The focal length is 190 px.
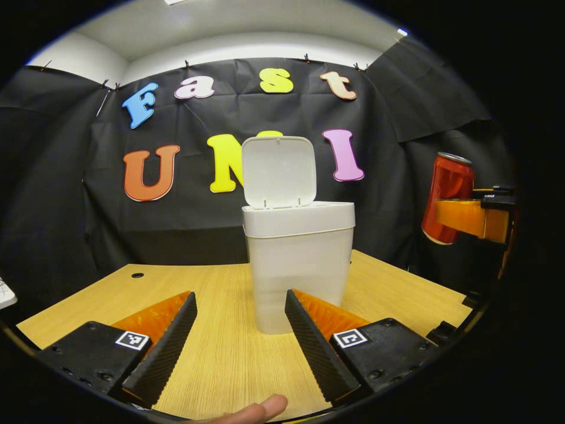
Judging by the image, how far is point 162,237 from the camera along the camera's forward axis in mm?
644

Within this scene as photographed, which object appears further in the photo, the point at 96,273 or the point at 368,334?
the point at 96,273

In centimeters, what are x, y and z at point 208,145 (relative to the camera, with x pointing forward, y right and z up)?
(71.5, -30.5, 33.1)

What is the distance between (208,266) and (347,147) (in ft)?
2.820

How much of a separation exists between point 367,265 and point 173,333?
2.297ft

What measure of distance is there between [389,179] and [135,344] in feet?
3.435

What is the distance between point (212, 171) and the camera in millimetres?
723

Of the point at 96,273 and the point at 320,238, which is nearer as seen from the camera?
the point at 320,238

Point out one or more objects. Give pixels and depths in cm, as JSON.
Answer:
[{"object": "bin", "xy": [298, 265], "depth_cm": 26.9}]

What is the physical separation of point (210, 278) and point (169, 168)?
535 millimetres

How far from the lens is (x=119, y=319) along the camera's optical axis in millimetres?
232

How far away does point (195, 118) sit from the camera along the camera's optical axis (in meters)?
0.698

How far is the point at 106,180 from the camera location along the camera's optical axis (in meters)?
0.553

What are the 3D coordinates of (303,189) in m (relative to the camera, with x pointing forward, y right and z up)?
(0.442, 0.052, 0.059)

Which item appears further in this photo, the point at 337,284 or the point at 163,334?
the point at 337,284

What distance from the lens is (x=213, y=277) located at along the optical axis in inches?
21.81

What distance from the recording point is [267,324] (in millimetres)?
279

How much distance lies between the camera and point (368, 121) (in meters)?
0.830
